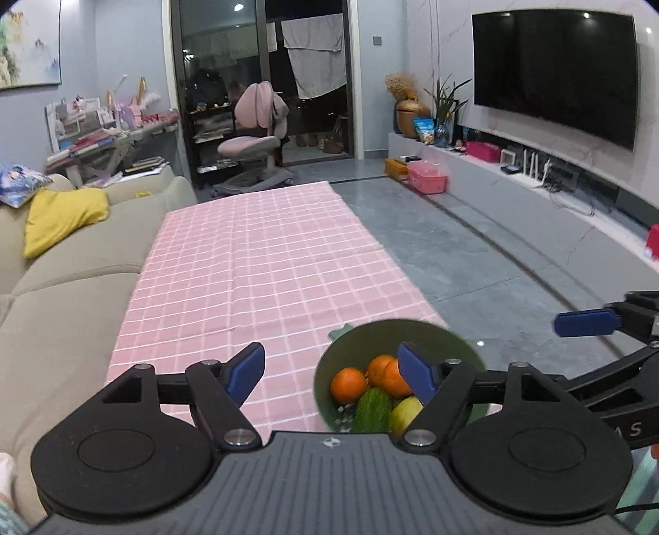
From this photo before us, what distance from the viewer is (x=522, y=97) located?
4.248ft

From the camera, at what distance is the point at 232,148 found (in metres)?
2.024

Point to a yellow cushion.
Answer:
[62, 218]

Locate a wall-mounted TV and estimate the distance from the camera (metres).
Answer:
(552, 78), 1.041 metres

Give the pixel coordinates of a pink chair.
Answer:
(255, 140)

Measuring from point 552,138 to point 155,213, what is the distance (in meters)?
2.009

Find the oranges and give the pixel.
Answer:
(348, 385)

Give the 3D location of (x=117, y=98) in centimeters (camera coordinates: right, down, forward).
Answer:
(-192.9, -156.4, 190.2)

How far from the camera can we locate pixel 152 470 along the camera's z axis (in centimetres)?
4.3

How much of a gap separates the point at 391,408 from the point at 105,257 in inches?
35.39

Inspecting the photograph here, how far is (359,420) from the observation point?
11.12 inches

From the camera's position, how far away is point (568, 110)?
1040mm

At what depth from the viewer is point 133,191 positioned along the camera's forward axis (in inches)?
49.22

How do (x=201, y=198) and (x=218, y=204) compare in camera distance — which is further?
(x=201, y=198)

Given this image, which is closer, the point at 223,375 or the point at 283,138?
the point at 223,375

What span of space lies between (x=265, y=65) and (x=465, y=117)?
1.836 metres

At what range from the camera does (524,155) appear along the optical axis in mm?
1473

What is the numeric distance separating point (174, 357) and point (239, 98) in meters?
2.536

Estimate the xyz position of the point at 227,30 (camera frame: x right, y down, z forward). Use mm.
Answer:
(-995, -2278, 2077)

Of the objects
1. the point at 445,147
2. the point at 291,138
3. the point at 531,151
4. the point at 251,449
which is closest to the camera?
the point at 251,449

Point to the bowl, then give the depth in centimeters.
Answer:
[371, 331], 38.0 centimeters

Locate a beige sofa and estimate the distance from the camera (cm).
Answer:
(70, 296), 58.9 cm

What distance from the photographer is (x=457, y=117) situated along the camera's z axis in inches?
79.42
